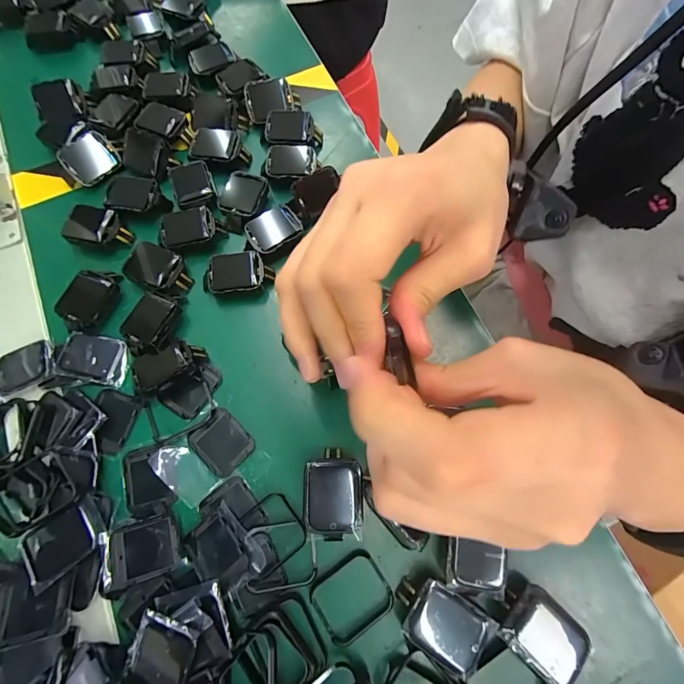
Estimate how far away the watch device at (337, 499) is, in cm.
22.6
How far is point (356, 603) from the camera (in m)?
0.211
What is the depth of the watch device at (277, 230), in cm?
28.2
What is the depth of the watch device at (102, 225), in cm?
28.6
